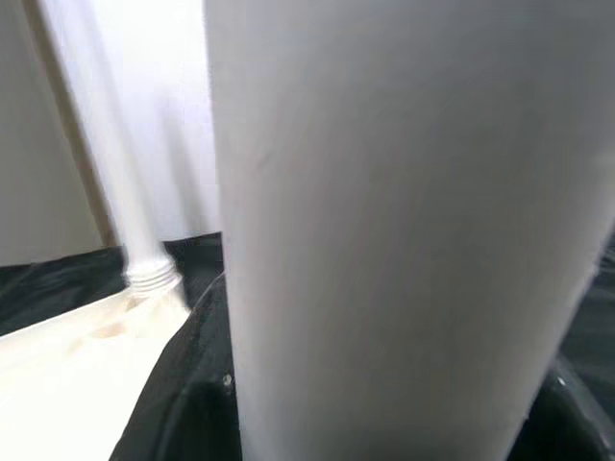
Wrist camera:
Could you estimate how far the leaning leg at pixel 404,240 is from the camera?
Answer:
Around 46 mm
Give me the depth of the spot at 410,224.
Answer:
Around 46 mm
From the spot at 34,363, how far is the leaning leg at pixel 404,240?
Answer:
Around 432 mm
